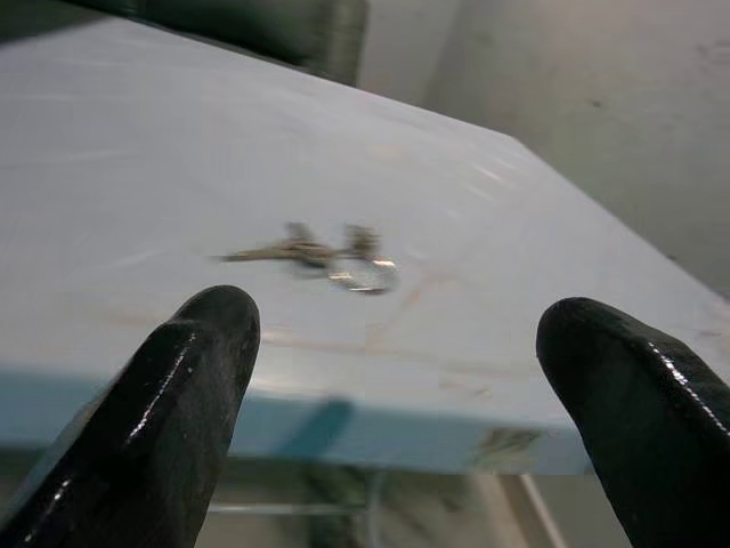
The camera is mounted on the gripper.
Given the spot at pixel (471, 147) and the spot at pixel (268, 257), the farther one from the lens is the spot at pixel (471, 147).
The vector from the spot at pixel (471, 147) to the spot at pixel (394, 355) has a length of 24 in.
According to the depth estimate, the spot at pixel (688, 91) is 35 in from the camera.
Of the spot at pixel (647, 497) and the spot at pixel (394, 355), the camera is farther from the spot at pixel (394, 355).
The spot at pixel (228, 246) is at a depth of 11 in.
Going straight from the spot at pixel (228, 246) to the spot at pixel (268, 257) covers 1 in.
